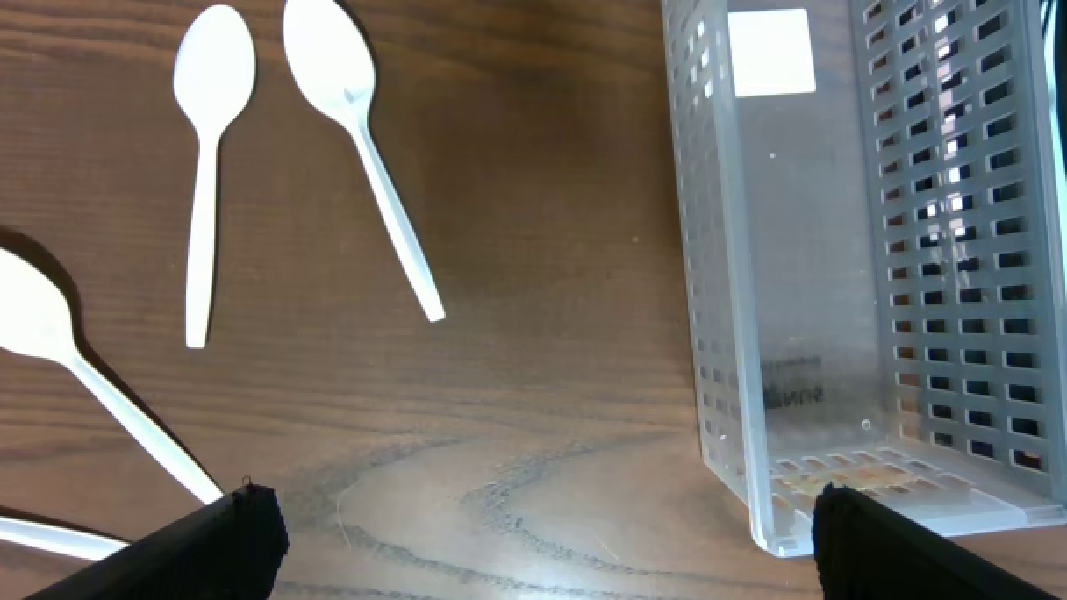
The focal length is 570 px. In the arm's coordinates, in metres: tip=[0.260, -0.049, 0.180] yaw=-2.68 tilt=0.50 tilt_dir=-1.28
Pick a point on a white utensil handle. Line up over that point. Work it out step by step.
White utensil handle: pixel (141, 427)
Going straight down, the gripper lands at: (503, 398)
Error right in the picture ≈ -0.177 m
Error up in the picture ≈ -0.016 m
Picture right, in the arm's axes = (cos(yaw), sin(yaw)) = (cos(-2.68), sin(-2.68)) = (-0.895, -0.445)
Picture up, in the arm's axes = (-sin(yaw), cos(yaw)) = (0.445, -0.895)
Move = error right × picture right + error up × picture up = -0.177 × (-0.895, -0.445) + (-0.016) × (0.445, -0.895) = (0.151, 0.093) m
Goal = tip + move = (0.260, -0.049) + (0.151, 0.093) = (0.411, 0.044) m
Distance to move = √(0.151² + 0.093²) = 0.177 m
Lined up already (within 0.02 m)? 0.177 ≥ 0.02, so no
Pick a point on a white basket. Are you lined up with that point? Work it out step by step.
White basket: pixel (871, 230)
Going straight down, the gripper lands at: (503, 398)
Error right in the picture ≈ 0.195 m
Error up in the picture ≈ 0.091 m
Picture right, in the arm's axes = (cos(yaw), sin(yaw)) = (cos(-2.68), sin(-2.68)) = (-0.895, -0.445)
Picture up, in the arm's axes = (-sin(yaw), cos(yaw)) = (0.445, -0.895)
Move = error right × picture right + error up × picture up = 0.195 × (-0.895, -0.445) + 0.091 × (0.445, -0.895) = (-0.134, -0.168) m
Goal = tip + move = (0.260, -0.049) + (-0.134, -0.168) = (0.126, -0.217) m
Distance to move = √((-0.134)² + (-0.168)²) = 0.215 m
Lined up (within 0.02 m)? 0.215 ≥ 0.02, so no
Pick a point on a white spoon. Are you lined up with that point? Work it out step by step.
White spoon: pixel (323, 42)
Going straight down, the gripper lands at: (503, 398)
Error right in the picture ≈ -0.092 m
Error up in the picture ≈ 0.176 m
Picture right, in the arm's axes = (cos(yaw), sin(yaw)) = (cos(-2.68), sin(-2.68)) = (-0.895, -0.445)
Picture up, in the arm's axes = (-sin(yaw), cos(yaw)) = (0.445, -0.895)
Move = error right × picture right + error up × picture up = -0.092 × (-0.895, -0.445) + 0.176 × (0.445, -0.895) = (0.161, -0.117) m
Goal = tip + move = (0.260, -0.049) + (0.161, -0.117) = (0.421, -0.166) m
Distance to move = √(0.161² + (-0.117)²) = 0.199 m
Lined up (within 0.02 m)? 0.199 ≥ 0.02, so no
